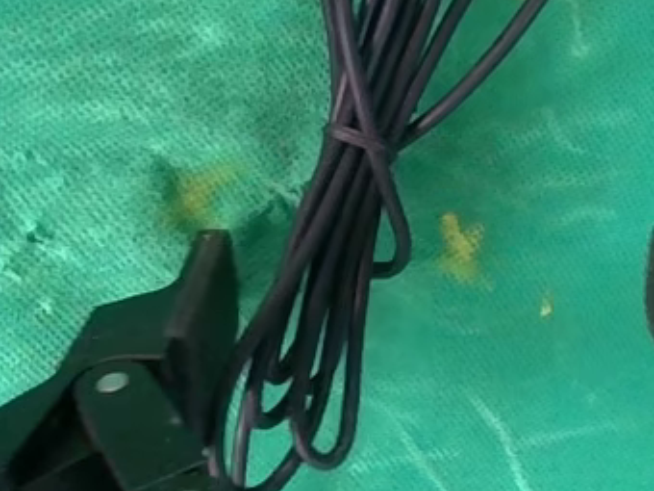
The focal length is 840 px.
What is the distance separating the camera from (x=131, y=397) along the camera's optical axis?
10.6 cm

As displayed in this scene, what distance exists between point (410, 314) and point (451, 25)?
0.193 feet

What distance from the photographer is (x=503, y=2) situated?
15.4 cm

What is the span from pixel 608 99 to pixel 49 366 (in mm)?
119

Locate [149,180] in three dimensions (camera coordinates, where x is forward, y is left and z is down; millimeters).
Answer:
(150, 31, -12)

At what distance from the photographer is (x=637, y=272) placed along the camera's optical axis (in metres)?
0.178

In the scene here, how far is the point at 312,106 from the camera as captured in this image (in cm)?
15.1

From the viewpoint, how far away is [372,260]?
0.507 ft

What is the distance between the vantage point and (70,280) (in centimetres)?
15.3

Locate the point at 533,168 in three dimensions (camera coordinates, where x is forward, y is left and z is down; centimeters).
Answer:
(16.6, -4.2, -1.5)

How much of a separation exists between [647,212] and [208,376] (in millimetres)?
100

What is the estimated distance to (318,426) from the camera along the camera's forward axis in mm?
168

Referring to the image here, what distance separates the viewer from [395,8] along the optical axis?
0.452 ft

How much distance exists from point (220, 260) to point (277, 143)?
0.085 ft

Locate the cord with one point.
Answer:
(358,139)
